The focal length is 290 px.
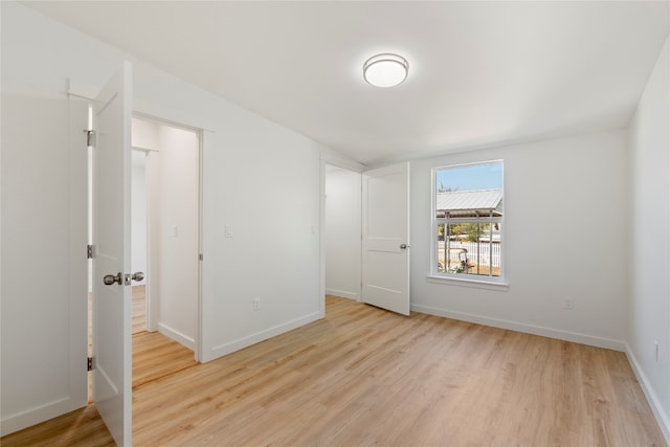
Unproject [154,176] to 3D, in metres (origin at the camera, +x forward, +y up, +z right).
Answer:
(3.35, 0.53, -2.05)

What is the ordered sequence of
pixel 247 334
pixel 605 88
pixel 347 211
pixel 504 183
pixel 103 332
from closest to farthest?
pixel 103 332 < pixel 605 88 < pixel 247 334 < pixel 504 183 < pixel 347 211

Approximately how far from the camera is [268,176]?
10.5ft

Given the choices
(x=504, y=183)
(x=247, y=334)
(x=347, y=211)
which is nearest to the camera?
(x=247, y=334)

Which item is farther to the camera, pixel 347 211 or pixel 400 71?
pixel 347 211

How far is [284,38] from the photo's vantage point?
1.92m

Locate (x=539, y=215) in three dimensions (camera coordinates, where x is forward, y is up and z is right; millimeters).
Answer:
(3328, 95, 2311)

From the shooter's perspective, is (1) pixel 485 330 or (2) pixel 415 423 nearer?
(2) pixel 415 423

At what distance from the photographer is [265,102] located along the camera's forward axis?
2.80m

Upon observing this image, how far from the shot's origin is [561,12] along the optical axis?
1.57 metres

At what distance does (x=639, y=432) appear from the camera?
5.71ft

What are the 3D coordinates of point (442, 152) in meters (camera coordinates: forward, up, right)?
(3.89, 0.94, 1.42)

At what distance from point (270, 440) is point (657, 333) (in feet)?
8.25

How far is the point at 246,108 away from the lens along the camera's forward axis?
9.66ft

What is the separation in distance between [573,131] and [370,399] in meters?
3.25

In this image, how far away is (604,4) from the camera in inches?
59.3

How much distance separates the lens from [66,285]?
187 cm

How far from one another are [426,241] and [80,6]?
4.02m

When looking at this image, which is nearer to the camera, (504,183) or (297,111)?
(297,111)

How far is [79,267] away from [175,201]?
1.31 m

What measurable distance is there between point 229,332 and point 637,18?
3.59 m

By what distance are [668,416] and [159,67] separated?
4.03 m

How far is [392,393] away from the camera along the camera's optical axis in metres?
2.14
